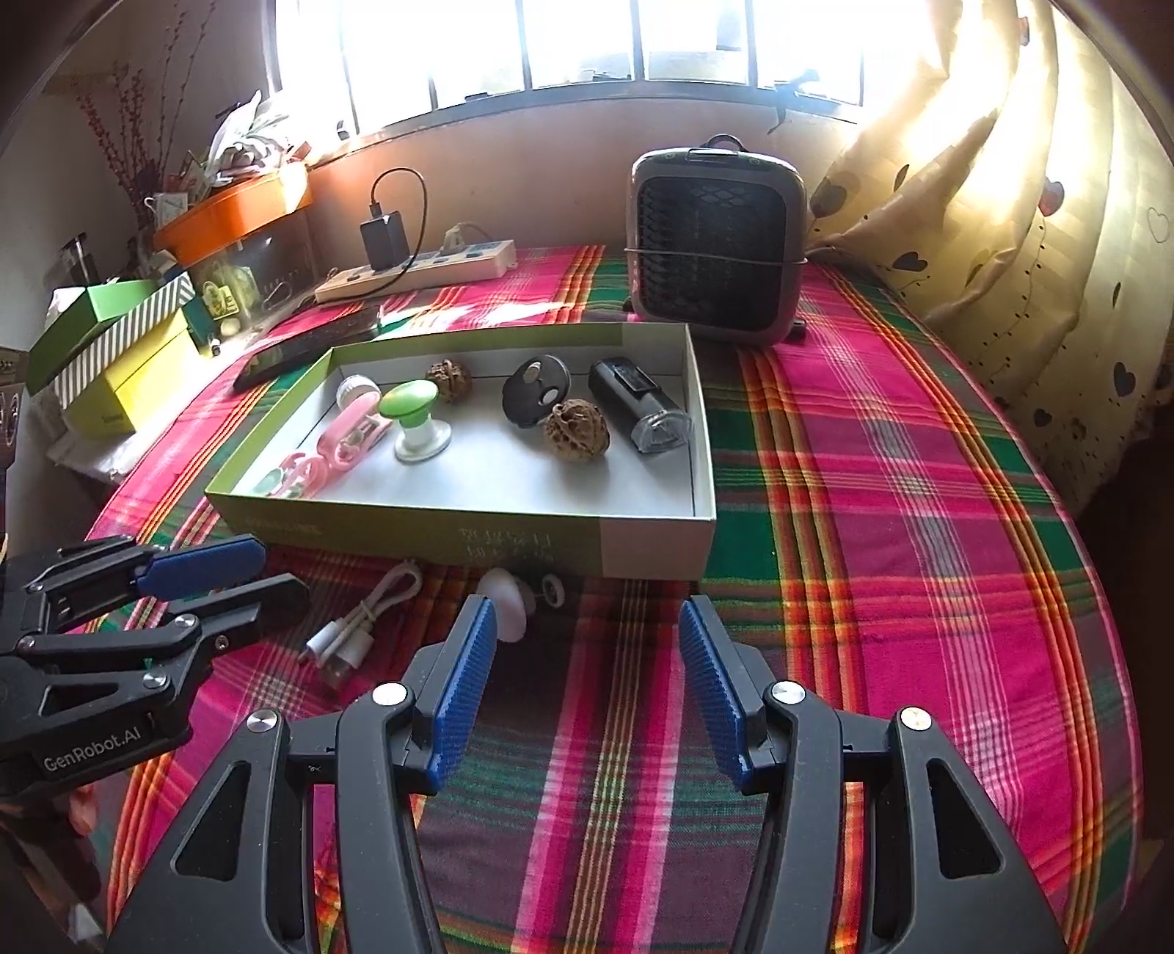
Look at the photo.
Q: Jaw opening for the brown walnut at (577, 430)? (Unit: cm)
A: Approx. 2.7 centimetres
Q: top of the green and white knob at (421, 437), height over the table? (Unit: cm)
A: Approx. 3.4 centimetres
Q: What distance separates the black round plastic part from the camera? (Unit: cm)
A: Approx. 23.2 centimetres
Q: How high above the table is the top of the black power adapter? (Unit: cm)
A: Approx. 8.8 centimetres
